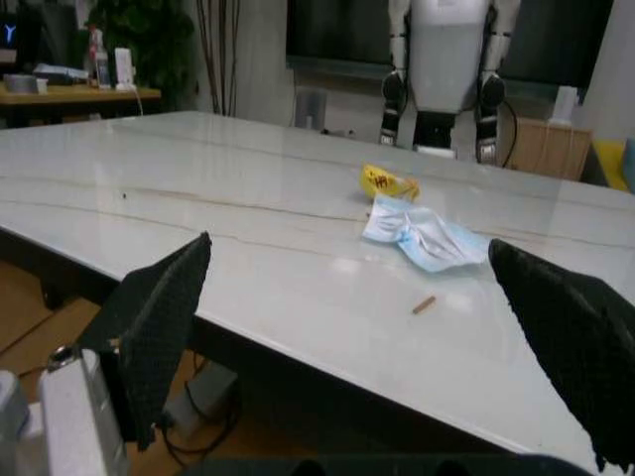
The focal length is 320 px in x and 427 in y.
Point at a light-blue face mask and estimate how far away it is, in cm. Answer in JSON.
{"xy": [438, 245], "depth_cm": 37.5}
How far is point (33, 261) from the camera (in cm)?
32.0
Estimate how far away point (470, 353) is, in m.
0.237
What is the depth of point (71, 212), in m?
0.368
